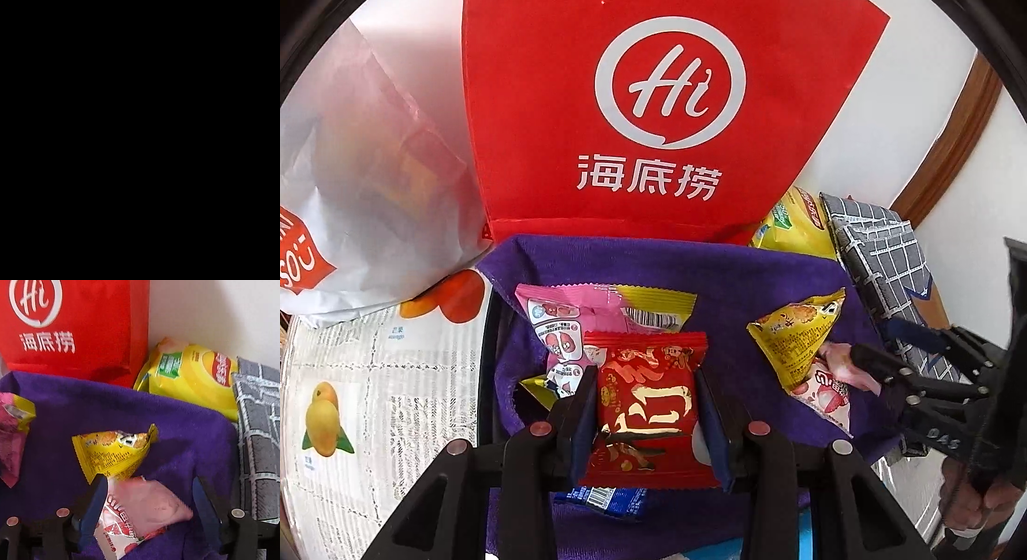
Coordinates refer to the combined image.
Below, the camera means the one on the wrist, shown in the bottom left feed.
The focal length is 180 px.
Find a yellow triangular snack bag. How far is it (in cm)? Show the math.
Pixel: (112, 455)
Opposite edges: (114, 431), (121, 479)
Apparent size = sqrt((121 - 114)^2 + (479 - 431)^2) = 49 px
Actual size: about 4.2 cm
Distance = focal length * actual size / apparent size = 180 * 4.2 / 49 = 15.4 cm
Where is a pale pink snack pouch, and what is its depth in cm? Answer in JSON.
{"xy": [153, 507], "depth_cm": 14.0}
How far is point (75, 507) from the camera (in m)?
0.078
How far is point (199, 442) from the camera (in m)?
0.189
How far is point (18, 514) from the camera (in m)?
0.142
